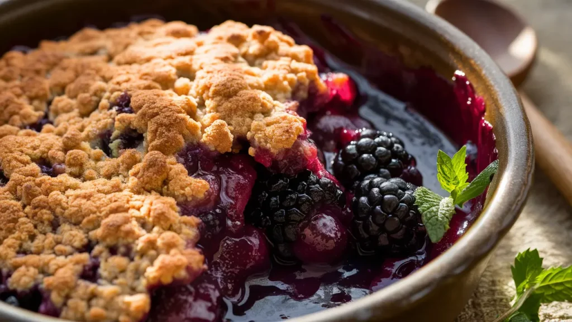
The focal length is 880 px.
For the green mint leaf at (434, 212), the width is 1 cm.
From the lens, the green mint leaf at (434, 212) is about 26 cm away.
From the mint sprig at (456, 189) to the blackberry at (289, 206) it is 5 cm.
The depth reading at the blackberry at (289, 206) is 26 cm.
